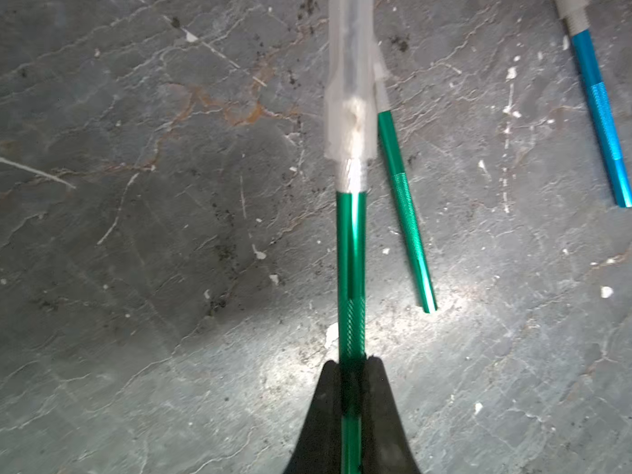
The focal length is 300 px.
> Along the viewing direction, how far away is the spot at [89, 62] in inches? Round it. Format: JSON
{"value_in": 5}
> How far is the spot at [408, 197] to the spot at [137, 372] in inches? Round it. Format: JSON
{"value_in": 6}
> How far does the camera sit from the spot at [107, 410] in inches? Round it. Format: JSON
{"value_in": 6}
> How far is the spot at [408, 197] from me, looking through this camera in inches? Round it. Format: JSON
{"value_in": 6}
